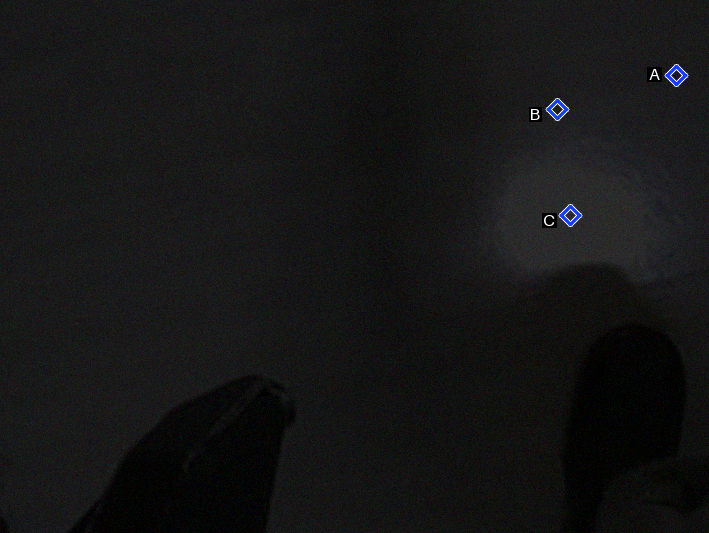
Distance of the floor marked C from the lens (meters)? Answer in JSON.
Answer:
{"estimate_m": 0.630}
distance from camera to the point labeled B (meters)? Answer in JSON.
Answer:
{"estimate_m": 0.623}
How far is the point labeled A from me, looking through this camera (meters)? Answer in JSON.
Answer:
{"estimate_m": 0.609}
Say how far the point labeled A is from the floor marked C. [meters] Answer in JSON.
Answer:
{"estimate_m": 0.104}
